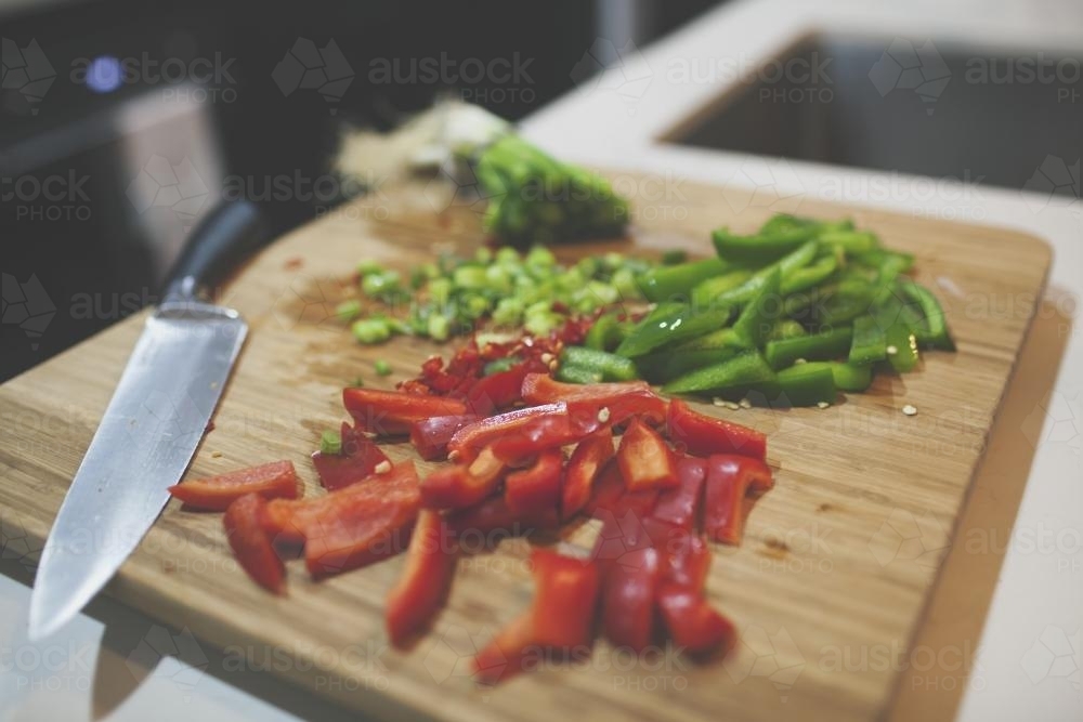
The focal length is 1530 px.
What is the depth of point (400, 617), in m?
0.512
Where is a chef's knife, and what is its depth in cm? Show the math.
Location: (146, 422)
Endpoints: (42, 637), (250, 205)
Size in pixels = √((250 − 42)² + (637 − 205)²) = 479 px
Physical size ≈ 19.0 cm
Depth = focal length × physical size / size in pixels = 1530 × 19.0 / 479 = 60.7 cm
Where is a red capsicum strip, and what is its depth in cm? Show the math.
Location: (350, 521)
Endpoints: (276, 541), (420, 499)
Size in pixels = √((420 − 276)² + (541 − 499)²) = 150 px
Physical size ≈ 5.4 cm
Depth = focal length × physical size / size in pixels = 1530 × 5.4 / 150 = 55.1 cm
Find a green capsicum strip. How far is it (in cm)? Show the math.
Location: (725, 377)
Endpoints: (662, 389), (770, 368)
Size in pixels = √((770 − 662)² + (389 − 368)²) = 110 px
Physical size ≈ 4.5 cm
Depth = focal length × physical size / size in pixels = 1530 × 4.5 / 110 = 62.6 cm
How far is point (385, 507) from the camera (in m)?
0.551
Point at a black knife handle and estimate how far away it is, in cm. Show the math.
Location: (216, 249)
Endpoints: (169, 300), (256, 206)
Size in pixels = √((256 − 169)² + (300 − 206)²) = 128 px
Physical size ≈ 6.1 cm
Depth = focal length × physical size / size in pixels = 1530 × 6.1 / 128 = 72.9 cm
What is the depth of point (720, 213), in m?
0.788
